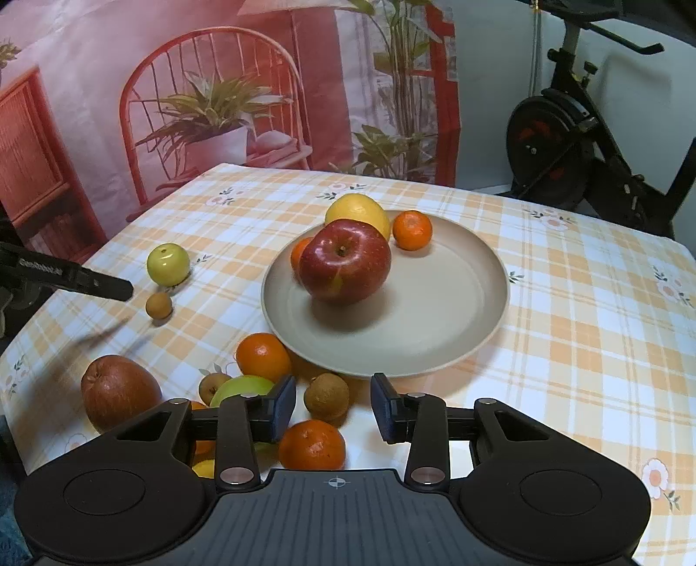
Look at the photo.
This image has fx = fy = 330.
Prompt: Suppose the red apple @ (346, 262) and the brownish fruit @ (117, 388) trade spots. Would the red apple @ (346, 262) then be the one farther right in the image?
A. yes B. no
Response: B

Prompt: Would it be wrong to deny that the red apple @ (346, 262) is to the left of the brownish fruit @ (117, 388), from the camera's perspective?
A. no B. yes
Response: A

